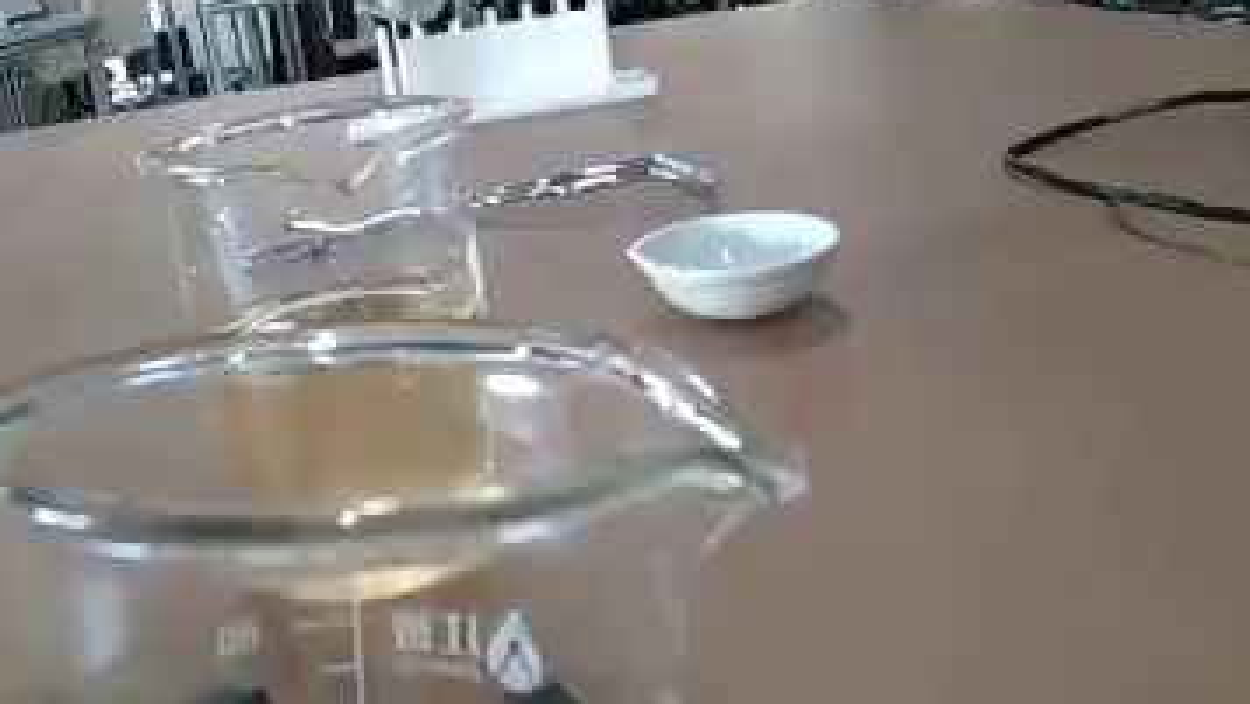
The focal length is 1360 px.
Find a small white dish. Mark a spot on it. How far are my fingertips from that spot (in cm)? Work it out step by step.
Where the fingertips would meet: at (406, 688), depth ≈ 15.6 cm
Small white dish: at (730, 267), depth ≈ 45.2 cm
Ahead = object depth - fingertip depth = 45.2 - 15.6 = 29.6 cm
Right of the fingertips ≈ 9.1 cm
Down from the fingertips ≈ -3.6 cm
Distance = √(ahead² + right² + down²) = √(29.6² + 9.1² + (-3.6)²) = 31.2 cm
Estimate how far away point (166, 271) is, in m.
0.656
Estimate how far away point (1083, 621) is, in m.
0.247
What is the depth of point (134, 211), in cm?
83.7
